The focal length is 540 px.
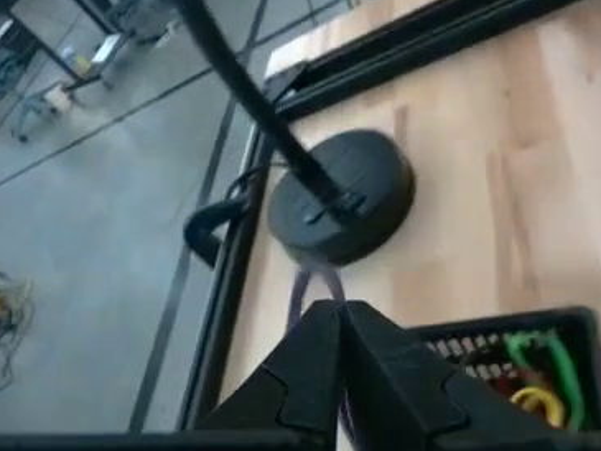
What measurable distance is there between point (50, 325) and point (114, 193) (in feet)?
2.543

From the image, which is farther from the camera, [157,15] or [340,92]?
[157,15]

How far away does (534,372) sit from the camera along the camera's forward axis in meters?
0.254

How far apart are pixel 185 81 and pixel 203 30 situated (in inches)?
116.75

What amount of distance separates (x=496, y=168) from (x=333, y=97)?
0.216m

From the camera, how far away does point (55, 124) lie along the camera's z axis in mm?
4079

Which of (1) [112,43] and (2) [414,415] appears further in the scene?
(1) [112,43]

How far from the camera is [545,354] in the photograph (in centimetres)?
25.3

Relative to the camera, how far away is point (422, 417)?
6.2cm

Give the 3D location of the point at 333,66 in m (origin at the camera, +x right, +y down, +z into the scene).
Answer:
(0.035, -0.172, 0.579)

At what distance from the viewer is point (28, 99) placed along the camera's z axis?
4307 mm

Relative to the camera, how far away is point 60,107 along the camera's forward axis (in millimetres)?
4247

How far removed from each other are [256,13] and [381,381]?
3392 mm

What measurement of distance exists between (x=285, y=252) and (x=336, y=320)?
1.200 feet

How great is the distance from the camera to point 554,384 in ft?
0.819

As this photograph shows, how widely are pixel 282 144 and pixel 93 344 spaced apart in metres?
1.922

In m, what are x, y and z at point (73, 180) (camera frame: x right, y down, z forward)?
(-1.384, -0.276, 3.219)

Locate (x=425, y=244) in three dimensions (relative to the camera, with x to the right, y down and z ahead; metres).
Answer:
(0.089, 0.014, 0.382)

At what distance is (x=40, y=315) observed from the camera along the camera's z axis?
2464 millimetres

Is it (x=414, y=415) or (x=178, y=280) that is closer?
(x=414, y=415)

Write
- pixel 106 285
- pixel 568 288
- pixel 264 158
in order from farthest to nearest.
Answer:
pixel 106 285 → pixel 264 158 → pixel 568 288

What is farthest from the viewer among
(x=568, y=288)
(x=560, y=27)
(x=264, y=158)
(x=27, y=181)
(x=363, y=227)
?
(x=27, y=181)

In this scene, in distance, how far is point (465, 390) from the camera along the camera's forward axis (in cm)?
6.7
